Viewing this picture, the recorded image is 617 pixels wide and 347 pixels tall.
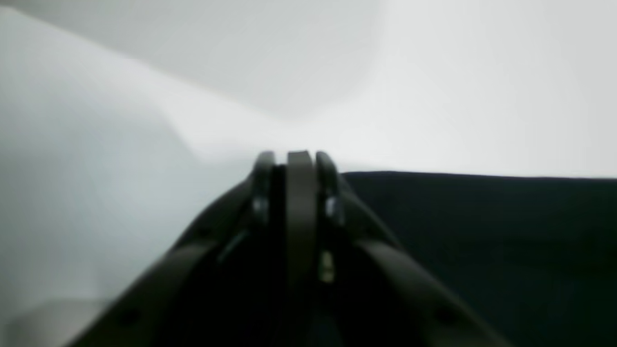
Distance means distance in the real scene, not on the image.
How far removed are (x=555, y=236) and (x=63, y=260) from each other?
21.8 centimetres

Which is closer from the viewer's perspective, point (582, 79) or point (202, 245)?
point (202, 245)

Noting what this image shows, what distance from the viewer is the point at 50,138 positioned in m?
0.170

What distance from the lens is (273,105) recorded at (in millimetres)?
183

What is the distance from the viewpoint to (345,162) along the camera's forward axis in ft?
0.598

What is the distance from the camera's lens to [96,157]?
0.170m

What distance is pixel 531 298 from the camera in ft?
0.537

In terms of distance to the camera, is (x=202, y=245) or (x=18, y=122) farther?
(x=18, y=122)

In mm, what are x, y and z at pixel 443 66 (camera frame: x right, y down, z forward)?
(69, -54, 196)

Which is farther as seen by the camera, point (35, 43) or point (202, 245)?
point (35, 43)

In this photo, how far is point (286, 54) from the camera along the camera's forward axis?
0.619 ft

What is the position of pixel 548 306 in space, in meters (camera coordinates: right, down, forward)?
(0.102, 0.057, 0.164)

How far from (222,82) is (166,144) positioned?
0.134 feet

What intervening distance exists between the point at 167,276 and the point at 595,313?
0.183m

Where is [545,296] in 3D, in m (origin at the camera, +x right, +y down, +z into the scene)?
(0.101, 0.053, 0.164)

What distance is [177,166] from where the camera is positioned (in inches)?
6.82

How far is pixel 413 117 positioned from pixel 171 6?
0.440ft

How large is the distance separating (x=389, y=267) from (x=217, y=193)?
0.115 metres

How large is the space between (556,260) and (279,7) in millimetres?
176

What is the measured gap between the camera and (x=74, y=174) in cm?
16.8

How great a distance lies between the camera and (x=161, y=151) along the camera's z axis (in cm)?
17.4
